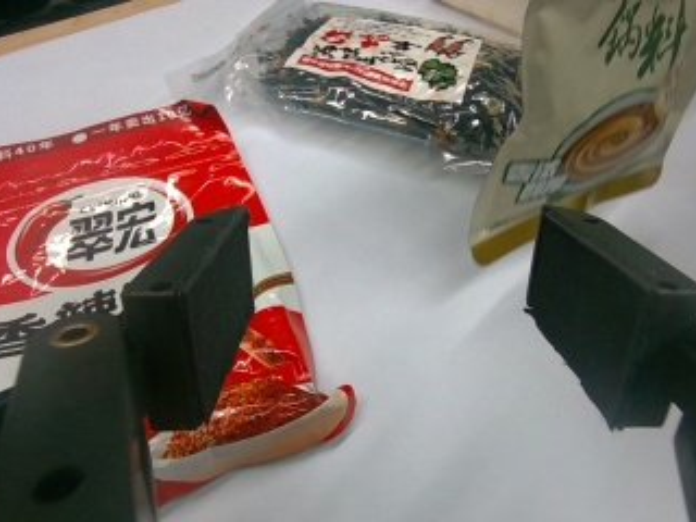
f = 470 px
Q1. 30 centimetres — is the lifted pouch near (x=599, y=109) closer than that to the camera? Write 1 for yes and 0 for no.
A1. 1

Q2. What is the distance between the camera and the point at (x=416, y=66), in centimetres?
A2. I'd say 31.8 centimetres.

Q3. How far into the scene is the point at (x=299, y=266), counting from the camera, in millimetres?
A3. It's roughly 238 millimetres from the lens.

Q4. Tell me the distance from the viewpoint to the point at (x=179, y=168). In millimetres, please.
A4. It's 265 millimetres away.

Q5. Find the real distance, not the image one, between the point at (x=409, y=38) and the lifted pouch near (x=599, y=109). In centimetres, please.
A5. roughly 20.1 centimetres

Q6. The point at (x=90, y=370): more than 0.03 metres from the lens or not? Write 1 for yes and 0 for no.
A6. 1

